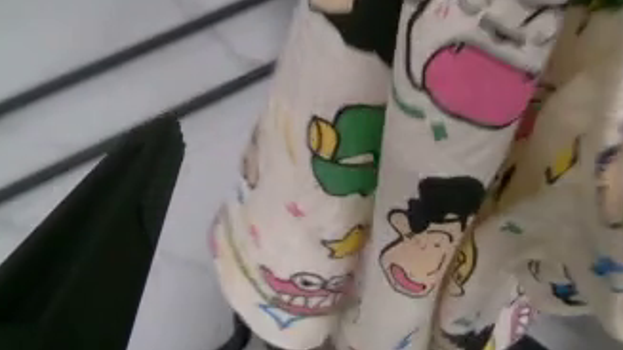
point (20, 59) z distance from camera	41.2 in
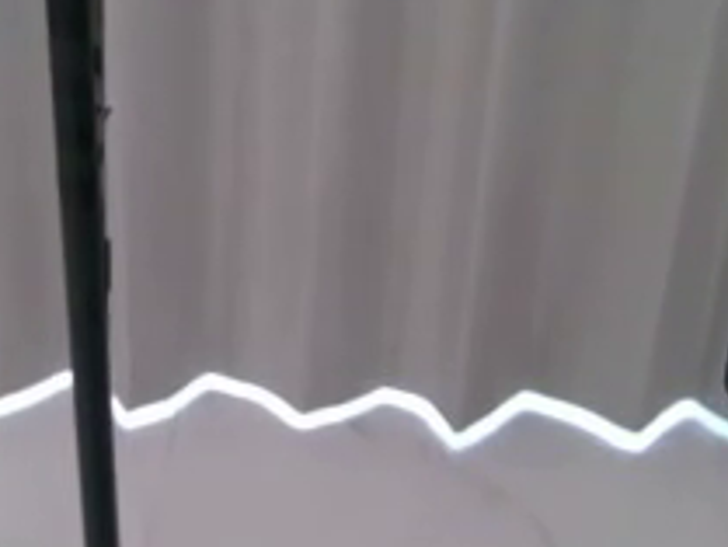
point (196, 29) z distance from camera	48.8 in
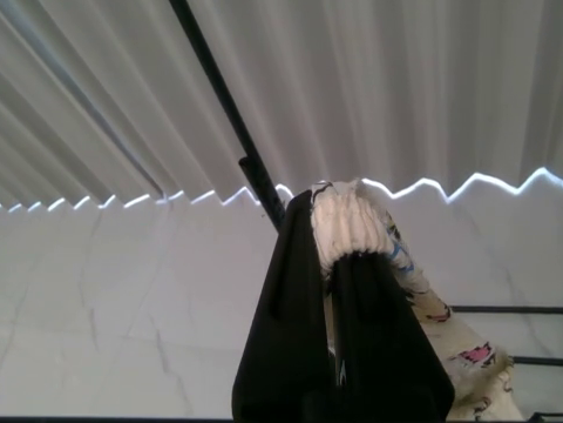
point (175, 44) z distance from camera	47.0 in
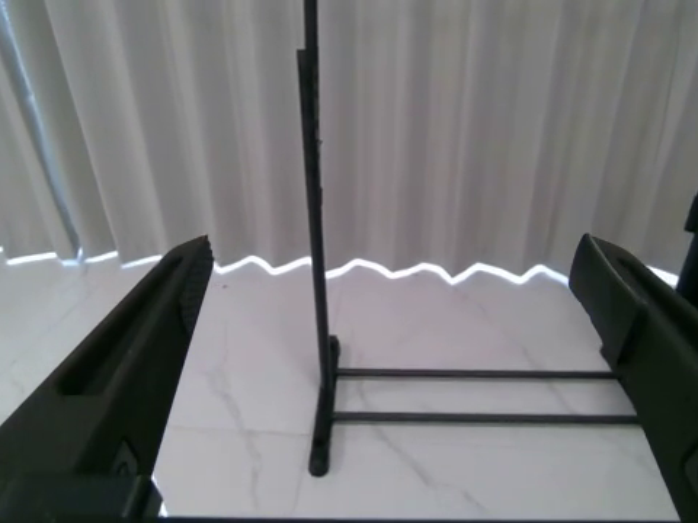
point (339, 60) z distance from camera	51.7 in
